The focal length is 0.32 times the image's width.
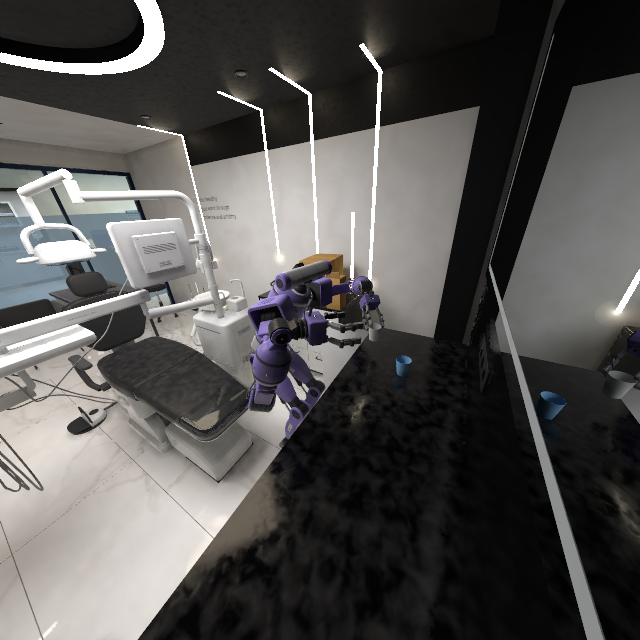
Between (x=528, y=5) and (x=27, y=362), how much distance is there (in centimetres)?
271.7

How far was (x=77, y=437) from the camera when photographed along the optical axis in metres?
1.891

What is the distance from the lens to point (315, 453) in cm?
76.5

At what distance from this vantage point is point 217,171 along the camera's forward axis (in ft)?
8.814

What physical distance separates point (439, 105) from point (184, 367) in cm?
253.4

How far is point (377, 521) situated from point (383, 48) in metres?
2.302

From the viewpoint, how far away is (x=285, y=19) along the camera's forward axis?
44.56 inches

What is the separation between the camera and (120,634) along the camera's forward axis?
38.96 inches

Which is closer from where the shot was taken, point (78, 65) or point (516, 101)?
point (516, 101)

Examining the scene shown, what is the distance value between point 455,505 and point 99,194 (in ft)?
6.516

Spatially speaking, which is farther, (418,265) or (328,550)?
(418,265)

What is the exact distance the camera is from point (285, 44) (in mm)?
1305

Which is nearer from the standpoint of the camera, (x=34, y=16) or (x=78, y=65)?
(x=34, y=16)

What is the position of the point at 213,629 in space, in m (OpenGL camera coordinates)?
(-0.209, -0.609, -0.452)

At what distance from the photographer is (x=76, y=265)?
281.8 centimetres

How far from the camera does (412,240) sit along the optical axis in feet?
6.397

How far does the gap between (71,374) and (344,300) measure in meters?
3.262

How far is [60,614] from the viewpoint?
104.7cm

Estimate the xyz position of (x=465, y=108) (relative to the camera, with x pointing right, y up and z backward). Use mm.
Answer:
(939, 1365, -1484)

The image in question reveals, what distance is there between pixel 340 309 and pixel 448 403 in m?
1.142

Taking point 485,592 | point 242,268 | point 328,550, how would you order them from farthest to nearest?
point 242,268 → point 328,550 → point 485,592

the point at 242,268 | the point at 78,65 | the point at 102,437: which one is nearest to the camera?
the point at 78,65

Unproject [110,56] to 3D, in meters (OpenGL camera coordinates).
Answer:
(-1.149, 1.445, -1.261)
